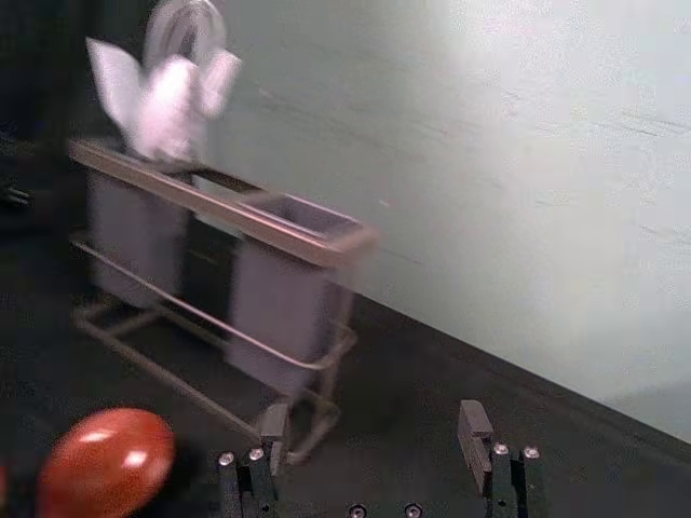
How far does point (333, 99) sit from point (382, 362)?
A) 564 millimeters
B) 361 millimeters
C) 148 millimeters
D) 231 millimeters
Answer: A
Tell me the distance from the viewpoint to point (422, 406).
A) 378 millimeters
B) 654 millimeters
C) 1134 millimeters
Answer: A
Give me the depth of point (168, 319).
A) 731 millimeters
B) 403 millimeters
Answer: B
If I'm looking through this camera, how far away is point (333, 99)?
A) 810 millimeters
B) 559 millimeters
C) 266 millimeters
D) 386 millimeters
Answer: A
